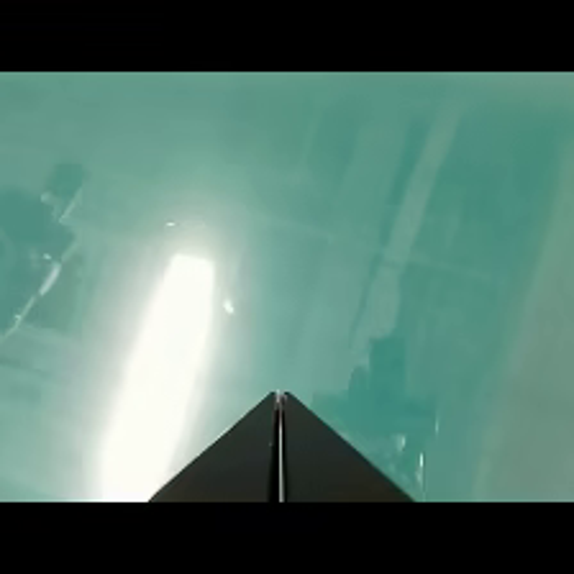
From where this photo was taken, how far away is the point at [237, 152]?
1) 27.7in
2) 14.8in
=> 2
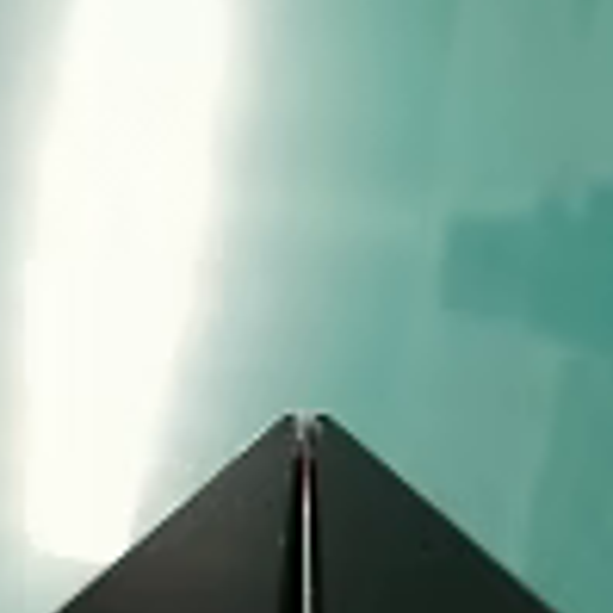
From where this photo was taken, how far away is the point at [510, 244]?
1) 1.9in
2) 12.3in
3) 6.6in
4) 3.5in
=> 2
